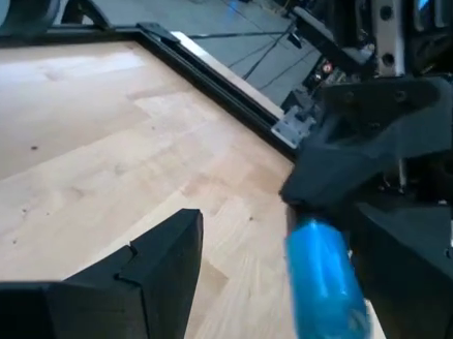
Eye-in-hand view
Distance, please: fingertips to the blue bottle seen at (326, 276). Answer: It measures 1.3in.
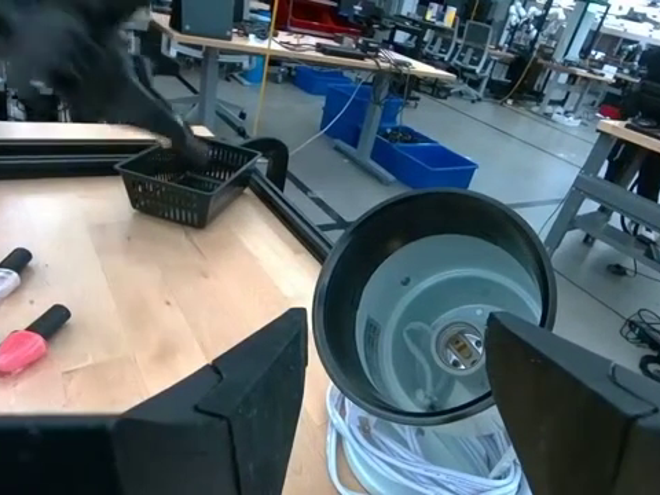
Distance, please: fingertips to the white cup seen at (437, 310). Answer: It measures 7.6in.
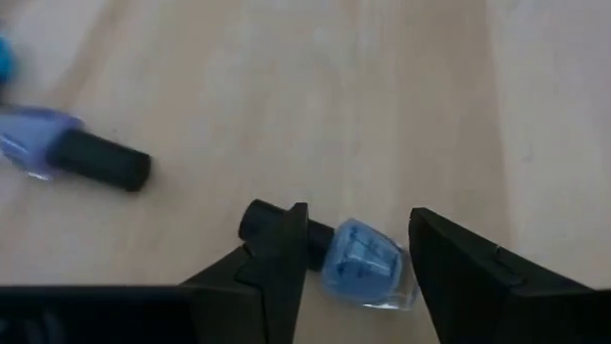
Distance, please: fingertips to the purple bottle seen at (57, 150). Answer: It measures 4.2in.
